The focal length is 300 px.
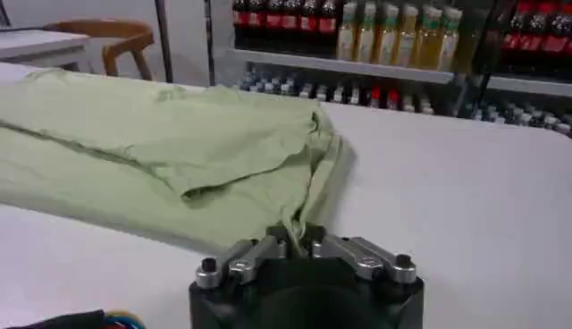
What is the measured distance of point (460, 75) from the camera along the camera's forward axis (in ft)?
3.363

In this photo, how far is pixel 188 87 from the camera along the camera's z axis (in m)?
0.534

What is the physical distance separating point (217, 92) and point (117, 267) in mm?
367

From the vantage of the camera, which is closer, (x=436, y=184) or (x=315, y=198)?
(x=315, y=198)

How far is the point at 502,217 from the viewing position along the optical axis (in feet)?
0.865

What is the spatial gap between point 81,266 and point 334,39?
115.6 centimetres

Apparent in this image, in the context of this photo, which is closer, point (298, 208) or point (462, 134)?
point (298, 208)

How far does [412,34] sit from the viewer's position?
1058 mm

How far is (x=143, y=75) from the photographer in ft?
4.764

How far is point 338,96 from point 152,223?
1.113 m

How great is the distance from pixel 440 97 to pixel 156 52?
169.6 centimetres

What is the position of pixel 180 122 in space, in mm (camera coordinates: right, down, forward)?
(-148, -66, 402)

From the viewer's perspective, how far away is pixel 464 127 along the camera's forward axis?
0.441 meters

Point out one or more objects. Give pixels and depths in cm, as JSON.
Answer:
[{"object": "shirt", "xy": [171, 152], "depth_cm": 32.0}]

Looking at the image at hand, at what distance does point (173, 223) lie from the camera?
0.233 meters

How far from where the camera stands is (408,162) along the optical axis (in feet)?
1.114

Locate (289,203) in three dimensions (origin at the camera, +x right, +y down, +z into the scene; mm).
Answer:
(0, 28, 251)

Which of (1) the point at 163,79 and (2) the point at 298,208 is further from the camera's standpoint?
(1) the point at 163,79
